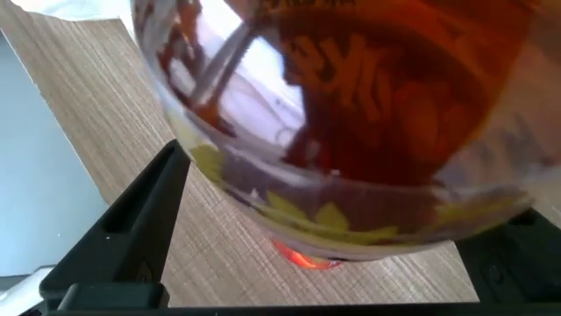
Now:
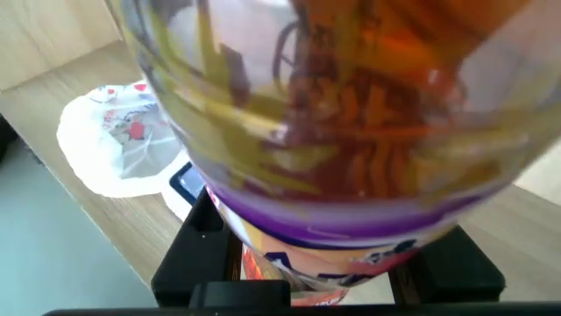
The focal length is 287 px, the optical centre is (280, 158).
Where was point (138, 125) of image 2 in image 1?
out of view
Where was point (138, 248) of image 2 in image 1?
[85, 107]
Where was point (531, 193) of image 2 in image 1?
out of view
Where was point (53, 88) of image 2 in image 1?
out of view
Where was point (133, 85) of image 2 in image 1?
out of view
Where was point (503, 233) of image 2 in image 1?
out of view
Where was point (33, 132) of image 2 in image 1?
out of view
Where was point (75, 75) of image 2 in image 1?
out of view
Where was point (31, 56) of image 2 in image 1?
out of view
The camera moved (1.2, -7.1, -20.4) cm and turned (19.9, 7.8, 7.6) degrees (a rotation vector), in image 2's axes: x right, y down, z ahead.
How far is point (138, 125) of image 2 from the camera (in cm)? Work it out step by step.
Match in image 1: out of view, so can't triangulate
Depth ~ 56.8 cm
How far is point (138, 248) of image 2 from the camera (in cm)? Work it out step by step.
Match in image 1: (85, 107)
Lens distortion: small
With the camera's turn undone = (85, 107) rotated by (-19.9, -7.8, -7.6) degrees = (19, 240)
Parallax in x = 19 - 138 = -119 px
Pixels from centre = 19 - 280 = -261 px
Depth = (focal length * move right - pixels from centre * move ahead) / parallax = (287 * 1.2 - (-261) * (-20.4)) / (-119) = (344.4 - 5324.4) / (-119) = -4980 / (-119) = 41.8 cm
